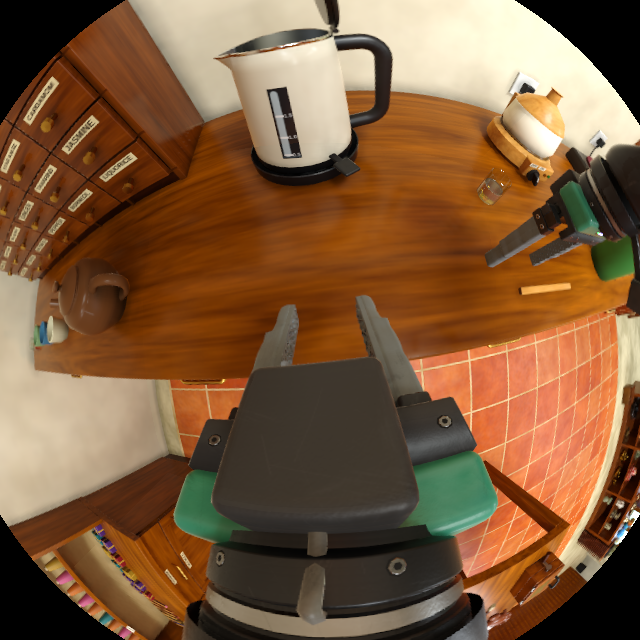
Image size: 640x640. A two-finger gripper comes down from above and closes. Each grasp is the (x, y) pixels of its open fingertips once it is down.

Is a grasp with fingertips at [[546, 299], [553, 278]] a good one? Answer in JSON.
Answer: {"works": false, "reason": "slips"}

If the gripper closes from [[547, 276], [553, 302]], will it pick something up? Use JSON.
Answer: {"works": true}

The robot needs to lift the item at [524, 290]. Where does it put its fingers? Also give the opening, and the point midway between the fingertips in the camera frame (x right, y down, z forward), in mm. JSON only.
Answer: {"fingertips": [[545, 277], [550, 298]], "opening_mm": 36, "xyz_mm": [394, -55, 243]}

